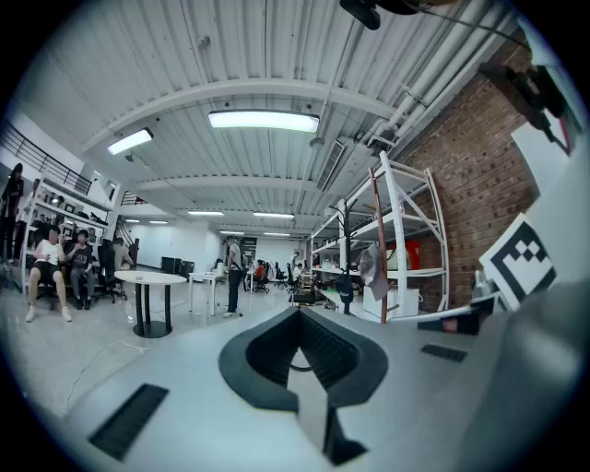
Input: Depth of the spot at pixel (238, 311) from the viewer?
Output: Roughly 273 centimeters.
Input: Which one is closer to the lens, the spot at pixel (409, 186) or the spot at pixel (198, 185), in this image?
Output: The spot at pixel (409, 186).
Input: please estimate depth for the spot at pixel (420, 190)
Output: Its depth is about 125 centimeters.
Input: At what distance from the camera does the spot at pixel (343, 164) appear?
Output: Roughly 206 centimeters.
Input: I'd like the distance from the camera to the spot at pixel (201, 206).
Output: The camera is 443 centimeters from the spot at pixel (201, 206).
Input: Camera-to-spot at pixel (399, 265) range?
Output: That's 82 centimeters.
Input: How much distance lies between the spot at pixel (399, 265) and the spot at pixel (198, 185), point to point?
Output: 391 centimeters or so.
